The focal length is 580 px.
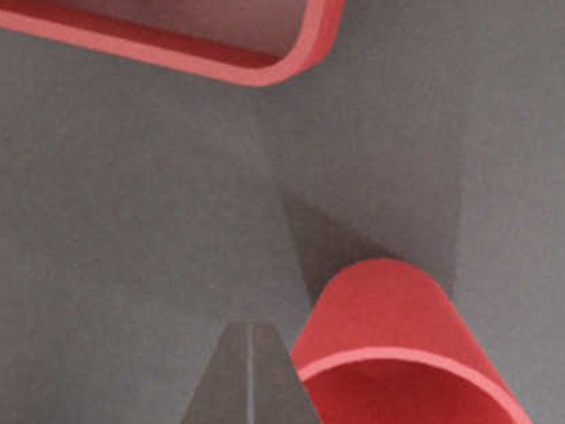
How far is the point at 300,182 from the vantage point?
24.0 cm

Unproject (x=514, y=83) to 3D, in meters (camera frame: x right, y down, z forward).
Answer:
(0.086, -0.048, 0.217)

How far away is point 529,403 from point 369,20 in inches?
6.87

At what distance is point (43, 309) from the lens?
276 millimetres

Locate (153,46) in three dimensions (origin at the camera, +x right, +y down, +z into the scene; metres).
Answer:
(-0.034, -0.043, 0.148)

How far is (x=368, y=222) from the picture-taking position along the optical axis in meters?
0.241

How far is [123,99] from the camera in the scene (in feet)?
0.788

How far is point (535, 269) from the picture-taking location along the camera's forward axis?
0.237 m

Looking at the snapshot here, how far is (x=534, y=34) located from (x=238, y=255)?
0.145 metres

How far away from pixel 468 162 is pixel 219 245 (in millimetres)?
109

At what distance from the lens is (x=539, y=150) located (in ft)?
0.732

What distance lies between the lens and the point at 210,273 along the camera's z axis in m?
0.258

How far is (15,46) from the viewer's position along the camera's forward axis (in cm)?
24.0
